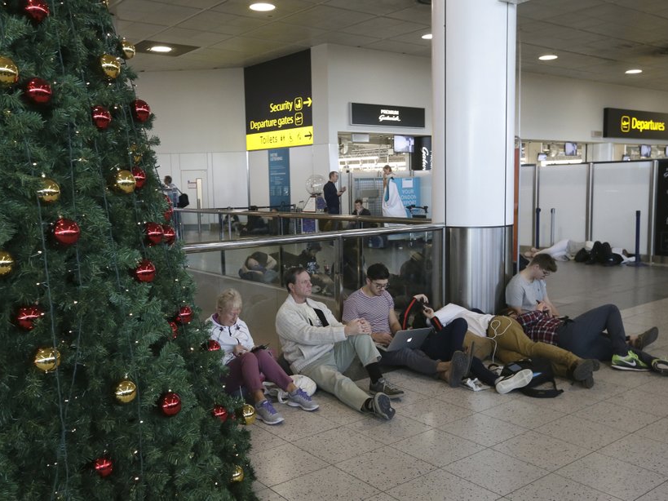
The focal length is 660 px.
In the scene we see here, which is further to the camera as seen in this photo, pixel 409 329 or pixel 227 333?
pixel 409 329

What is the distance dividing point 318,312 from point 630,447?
2.44m

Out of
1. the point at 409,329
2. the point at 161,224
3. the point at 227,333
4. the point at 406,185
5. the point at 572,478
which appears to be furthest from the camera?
the point at 406,185

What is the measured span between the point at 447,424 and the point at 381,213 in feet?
37.8

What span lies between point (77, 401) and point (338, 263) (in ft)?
13.0

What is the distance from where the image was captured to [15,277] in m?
2.25

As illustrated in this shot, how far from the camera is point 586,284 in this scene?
1042 cm

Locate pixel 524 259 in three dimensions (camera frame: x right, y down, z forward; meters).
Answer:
(2.57, 0.13, 8.91)

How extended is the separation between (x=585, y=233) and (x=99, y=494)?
1363 centimetres

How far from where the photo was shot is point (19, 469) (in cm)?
231

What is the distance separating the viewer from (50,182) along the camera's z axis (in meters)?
2.25

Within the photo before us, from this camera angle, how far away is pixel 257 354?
4.76 meters

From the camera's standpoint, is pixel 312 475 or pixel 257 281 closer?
pixel 312 475

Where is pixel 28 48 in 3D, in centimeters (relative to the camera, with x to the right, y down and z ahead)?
(-111, -73, 236)

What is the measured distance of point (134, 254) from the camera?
2.53 m

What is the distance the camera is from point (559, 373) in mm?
5344

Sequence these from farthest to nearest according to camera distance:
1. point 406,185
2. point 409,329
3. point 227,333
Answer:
point 406,185, point 409,329, point 227,333

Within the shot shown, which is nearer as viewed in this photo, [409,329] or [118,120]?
[118,120]

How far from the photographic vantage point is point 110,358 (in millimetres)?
2448

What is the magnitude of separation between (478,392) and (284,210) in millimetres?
12282

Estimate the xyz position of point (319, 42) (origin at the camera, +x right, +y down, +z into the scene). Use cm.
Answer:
(-34, -481, 1514)

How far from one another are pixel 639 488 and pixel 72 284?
297 cm

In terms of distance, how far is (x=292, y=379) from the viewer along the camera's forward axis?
16.3 feet
